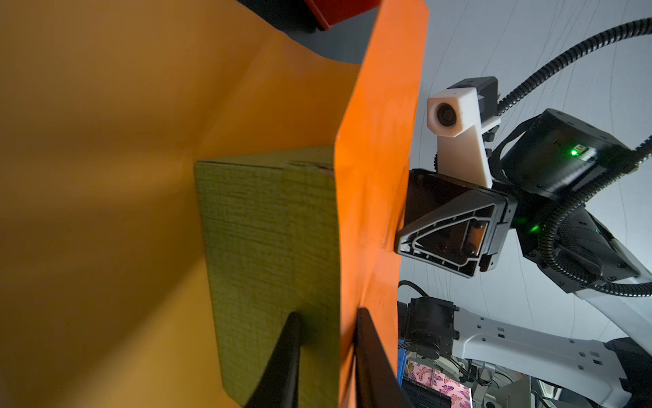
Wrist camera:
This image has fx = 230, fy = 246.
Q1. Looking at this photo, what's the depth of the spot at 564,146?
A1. 0.200 m

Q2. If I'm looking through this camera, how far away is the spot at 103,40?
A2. 0.066 m

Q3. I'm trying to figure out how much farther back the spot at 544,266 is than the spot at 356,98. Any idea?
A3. 0.177 m

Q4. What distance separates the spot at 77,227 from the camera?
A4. 0.066 m

